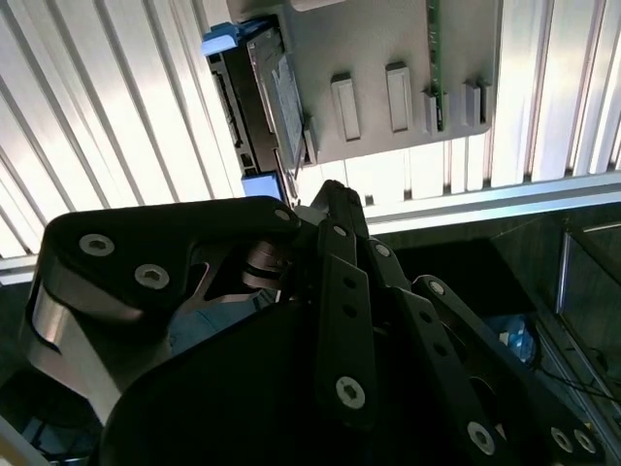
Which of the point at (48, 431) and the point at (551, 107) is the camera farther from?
Farther: the point at (48, 431)

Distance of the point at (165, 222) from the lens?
Its depth is about 3.7 inches.

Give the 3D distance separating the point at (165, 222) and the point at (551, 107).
It comes to 14.7 inches.

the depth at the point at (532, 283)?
Maybe 58.6 inches.

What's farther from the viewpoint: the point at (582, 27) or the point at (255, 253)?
The point at (582, 27) is deeper.

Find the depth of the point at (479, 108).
12.7 inches.

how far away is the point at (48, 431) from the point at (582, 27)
It comes to 98.0 inches.

